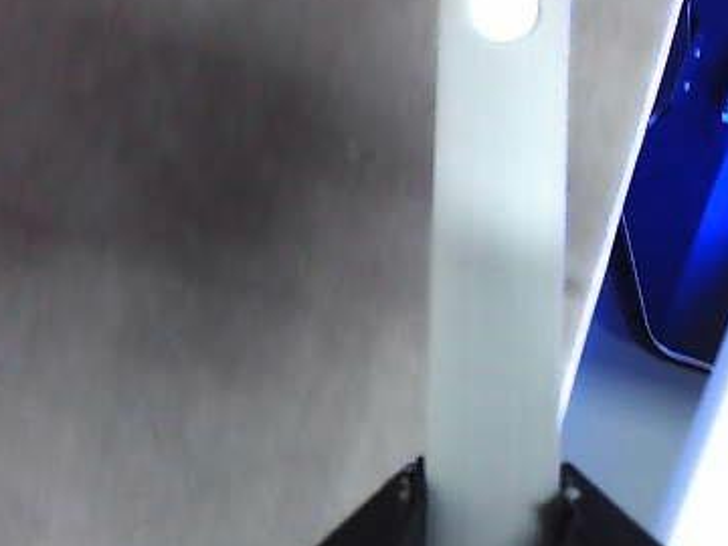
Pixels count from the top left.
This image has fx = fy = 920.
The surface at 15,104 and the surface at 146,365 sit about 7.5 cm from each other.
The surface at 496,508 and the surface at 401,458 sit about 13.7 cm from each other.
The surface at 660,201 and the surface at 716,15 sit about 17.7 cm from each other.
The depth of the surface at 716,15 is 82.2 cm.
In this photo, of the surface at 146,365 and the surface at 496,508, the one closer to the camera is the surface at 496,508.
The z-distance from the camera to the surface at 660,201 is 86.2 cm.
